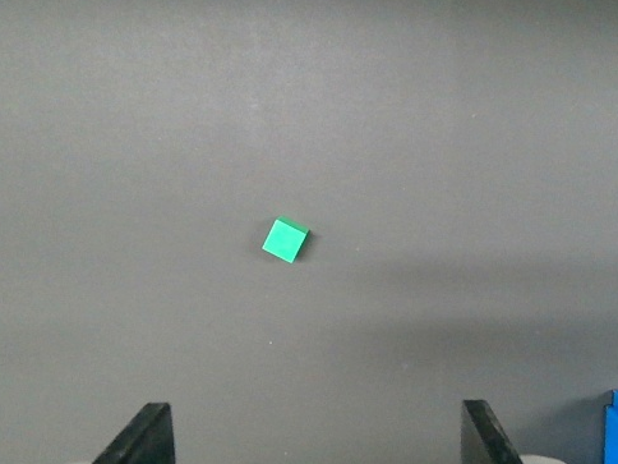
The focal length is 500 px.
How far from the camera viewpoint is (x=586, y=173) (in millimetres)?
516

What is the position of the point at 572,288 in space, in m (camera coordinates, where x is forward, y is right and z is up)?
(0.536, 0.299, -0.064)

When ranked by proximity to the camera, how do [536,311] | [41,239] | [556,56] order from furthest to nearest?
[41,239] → [536,311] → [556,56]

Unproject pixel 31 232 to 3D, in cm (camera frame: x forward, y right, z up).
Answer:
(58.7, -31.4, 0.0)

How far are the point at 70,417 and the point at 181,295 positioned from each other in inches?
8.41

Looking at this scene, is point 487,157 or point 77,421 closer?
point 487,157

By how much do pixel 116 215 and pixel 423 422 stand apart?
0.430 m

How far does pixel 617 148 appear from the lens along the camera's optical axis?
0.509 metres

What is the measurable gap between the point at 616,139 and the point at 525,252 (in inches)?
6.03

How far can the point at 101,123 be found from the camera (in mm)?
560

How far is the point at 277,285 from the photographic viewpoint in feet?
1.867

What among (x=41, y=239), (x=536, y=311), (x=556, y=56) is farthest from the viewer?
(x=41, y=239)

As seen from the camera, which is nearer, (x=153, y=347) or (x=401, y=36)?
(x=401, y=36)

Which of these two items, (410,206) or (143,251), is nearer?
(410,206)

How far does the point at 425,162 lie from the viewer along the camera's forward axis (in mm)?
532

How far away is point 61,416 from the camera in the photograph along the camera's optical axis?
0.620m

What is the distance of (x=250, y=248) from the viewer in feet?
1.856

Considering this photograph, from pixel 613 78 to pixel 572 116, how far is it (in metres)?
0.056

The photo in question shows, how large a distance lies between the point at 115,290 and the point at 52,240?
0.089m

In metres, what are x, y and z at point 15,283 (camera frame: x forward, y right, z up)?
(0.599, -0.339, -0.060)

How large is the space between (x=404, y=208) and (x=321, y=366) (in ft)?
0.682

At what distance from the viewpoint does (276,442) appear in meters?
0.600

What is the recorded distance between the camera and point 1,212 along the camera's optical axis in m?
0.587
